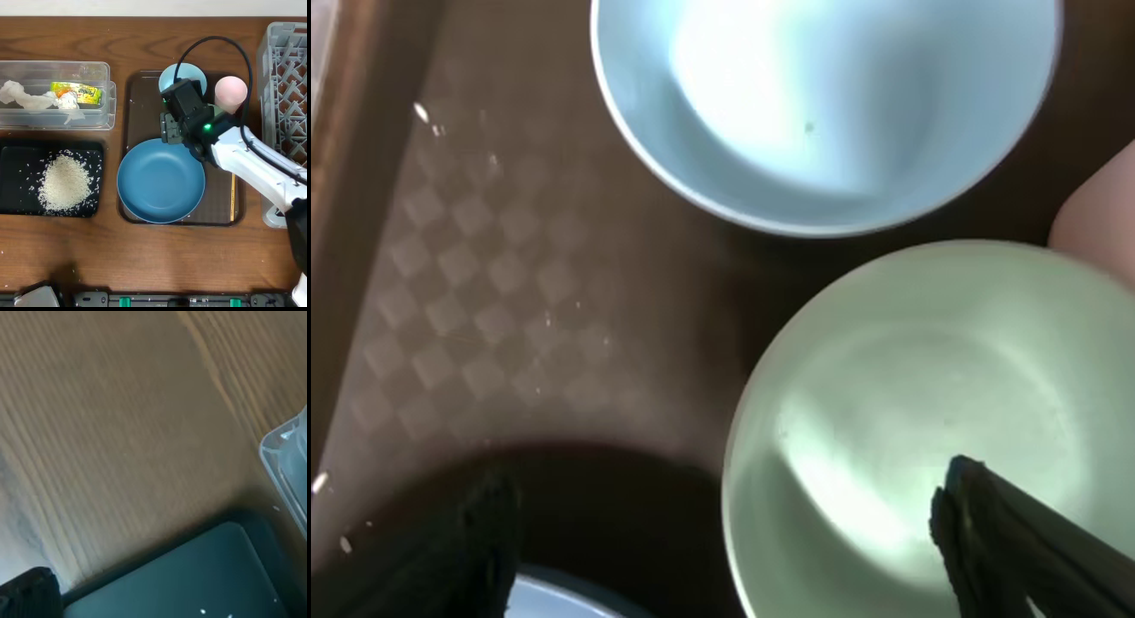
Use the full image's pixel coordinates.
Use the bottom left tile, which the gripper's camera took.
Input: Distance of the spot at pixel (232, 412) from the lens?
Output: 39.2 centimetres
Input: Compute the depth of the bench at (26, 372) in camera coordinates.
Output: 39.1 centimetres
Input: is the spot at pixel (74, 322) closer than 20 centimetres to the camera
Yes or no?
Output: no
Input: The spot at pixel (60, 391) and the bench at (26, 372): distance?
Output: 3.2 centimetres
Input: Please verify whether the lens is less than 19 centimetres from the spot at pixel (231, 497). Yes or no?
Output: no
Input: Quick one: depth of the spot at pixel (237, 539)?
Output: 36.6 centimetres
